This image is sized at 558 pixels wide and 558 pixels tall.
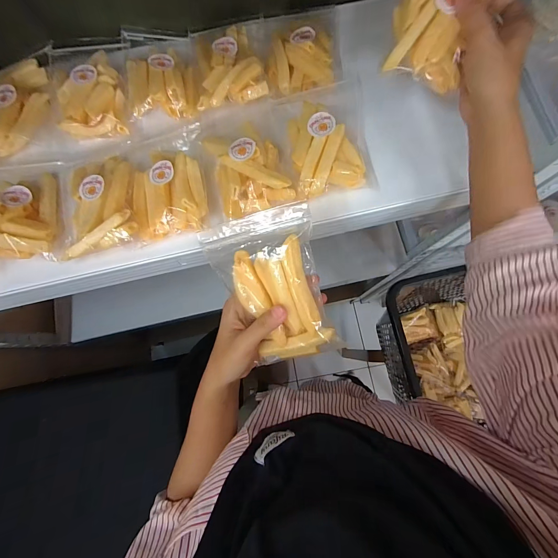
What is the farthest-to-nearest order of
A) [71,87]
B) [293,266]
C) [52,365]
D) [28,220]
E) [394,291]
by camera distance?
[52,365]
[394,291]
[71,87]
[28,220]
[293,266]

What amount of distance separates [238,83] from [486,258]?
0.32 meters

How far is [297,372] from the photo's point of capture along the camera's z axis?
1256mm

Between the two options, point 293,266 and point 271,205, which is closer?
point 293,266

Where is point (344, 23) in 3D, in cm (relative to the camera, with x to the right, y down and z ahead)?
(8.4, -33.1, 38.5)

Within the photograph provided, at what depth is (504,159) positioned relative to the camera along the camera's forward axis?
0.26 m

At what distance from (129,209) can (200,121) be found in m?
0.14

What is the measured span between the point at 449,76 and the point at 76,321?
0.90m

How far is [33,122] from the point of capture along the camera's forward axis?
0.36 meters

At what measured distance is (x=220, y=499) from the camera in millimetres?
215

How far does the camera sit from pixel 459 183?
0.34 metres

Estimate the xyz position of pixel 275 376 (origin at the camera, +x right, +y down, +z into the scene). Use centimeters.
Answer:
(-1.4, 40.9, 124.5)

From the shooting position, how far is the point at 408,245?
30.37 inches

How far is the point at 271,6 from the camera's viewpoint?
38.6cm

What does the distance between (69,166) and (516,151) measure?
18.65 inches

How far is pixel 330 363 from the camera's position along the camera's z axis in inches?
49.84

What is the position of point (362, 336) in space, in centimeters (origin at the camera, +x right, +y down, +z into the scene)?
(35.8, 24.9, 128.2)

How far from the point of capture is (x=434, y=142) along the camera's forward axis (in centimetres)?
35.2

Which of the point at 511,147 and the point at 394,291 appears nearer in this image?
the point at 511,147

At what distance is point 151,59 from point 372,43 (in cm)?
27.2

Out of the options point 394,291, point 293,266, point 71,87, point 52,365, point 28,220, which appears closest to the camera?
point 293,266

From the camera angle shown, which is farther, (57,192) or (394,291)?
(394,291)
